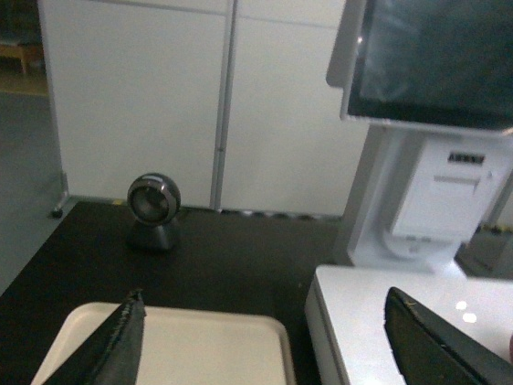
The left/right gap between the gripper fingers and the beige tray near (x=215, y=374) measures 0.023 m left.
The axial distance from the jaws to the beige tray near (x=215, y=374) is 0.216 m.
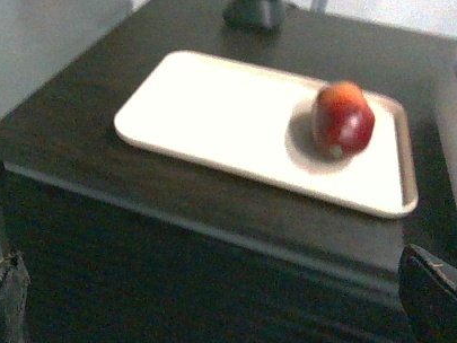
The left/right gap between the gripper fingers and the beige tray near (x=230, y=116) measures 0.063 m right.
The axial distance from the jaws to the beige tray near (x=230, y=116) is 0.398 m.
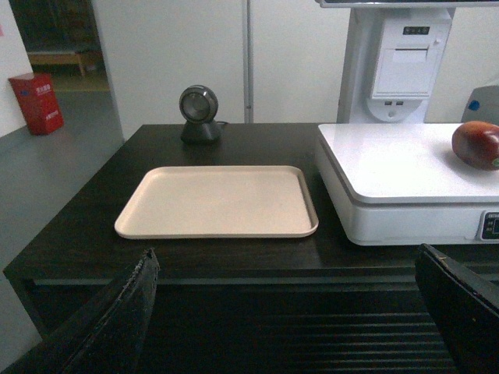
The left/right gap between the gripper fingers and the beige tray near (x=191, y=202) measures 0.115 m left.
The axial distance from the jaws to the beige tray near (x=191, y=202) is 0.375 m.
